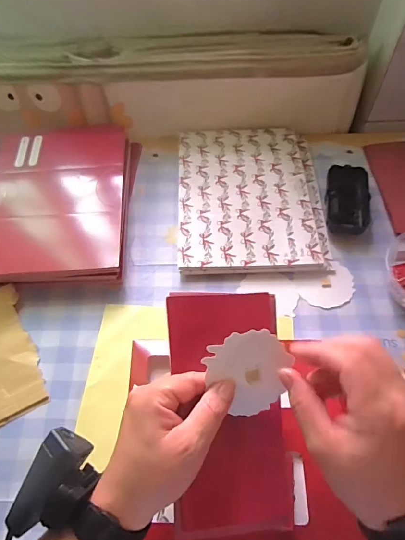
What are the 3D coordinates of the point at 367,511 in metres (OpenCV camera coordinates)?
(0.104, 0.154, 0.223)

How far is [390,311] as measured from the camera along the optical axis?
1.437ft

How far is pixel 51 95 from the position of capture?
1.883 ft

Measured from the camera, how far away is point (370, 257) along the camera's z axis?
1.570 ft

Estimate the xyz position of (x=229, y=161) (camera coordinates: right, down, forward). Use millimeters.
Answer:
(38, -152, 568)

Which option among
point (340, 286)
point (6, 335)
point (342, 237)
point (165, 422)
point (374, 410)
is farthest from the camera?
point (342, 237)

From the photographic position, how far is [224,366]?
0.877 feet

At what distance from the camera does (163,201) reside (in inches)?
21.57

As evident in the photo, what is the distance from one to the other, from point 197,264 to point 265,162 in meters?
0.203

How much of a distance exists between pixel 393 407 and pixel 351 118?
52.8cm

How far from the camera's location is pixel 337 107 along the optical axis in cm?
59.2

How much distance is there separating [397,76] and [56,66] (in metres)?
0.473

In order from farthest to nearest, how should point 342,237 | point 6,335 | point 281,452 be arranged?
1. point 342,237
2. point 6,335
3. point 281,452

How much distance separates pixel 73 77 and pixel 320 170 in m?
0.378

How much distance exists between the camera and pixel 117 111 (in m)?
0.584

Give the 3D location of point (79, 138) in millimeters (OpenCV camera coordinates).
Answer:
(-200, -205, 617)

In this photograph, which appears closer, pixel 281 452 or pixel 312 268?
pixel 281 452

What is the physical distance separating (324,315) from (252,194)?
0.637 feet

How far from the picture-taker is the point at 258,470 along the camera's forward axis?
0.894 feet

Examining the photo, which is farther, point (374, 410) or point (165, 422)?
point (165, 422)

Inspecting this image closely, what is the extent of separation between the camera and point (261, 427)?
0.283 meters

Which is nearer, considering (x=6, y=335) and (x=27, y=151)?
(x=6, y=335)

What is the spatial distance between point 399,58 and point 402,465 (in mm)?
532
